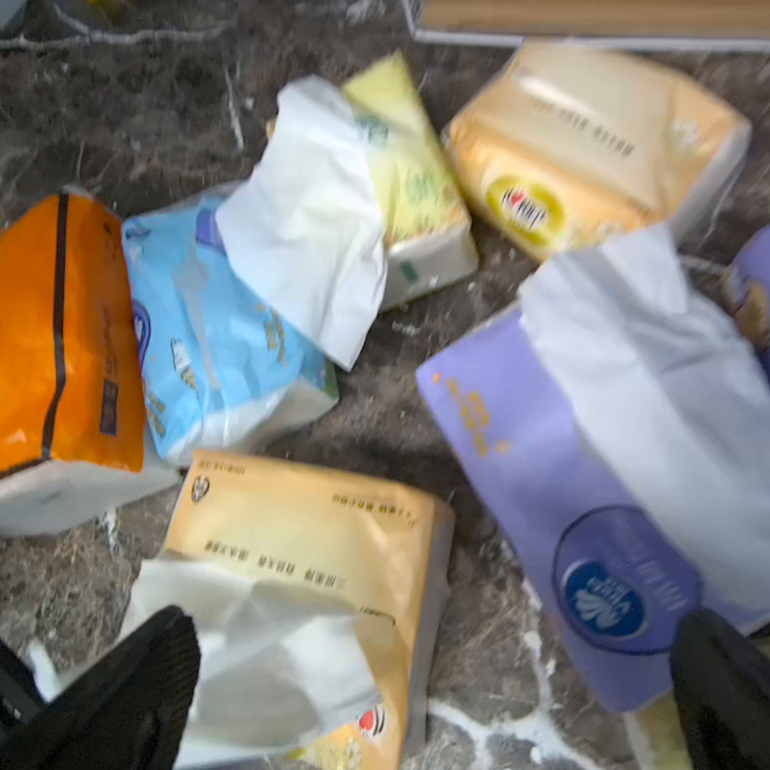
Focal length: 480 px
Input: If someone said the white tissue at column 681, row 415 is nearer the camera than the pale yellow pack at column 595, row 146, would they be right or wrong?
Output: right
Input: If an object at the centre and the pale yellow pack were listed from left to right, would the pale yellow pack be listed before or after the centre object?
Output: after
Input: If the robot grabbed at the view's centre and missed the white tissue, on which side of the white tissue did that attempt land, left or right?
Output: left
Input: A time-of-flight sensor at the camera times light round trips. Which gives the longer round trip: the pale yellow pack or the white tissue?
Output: the pale yellow pack
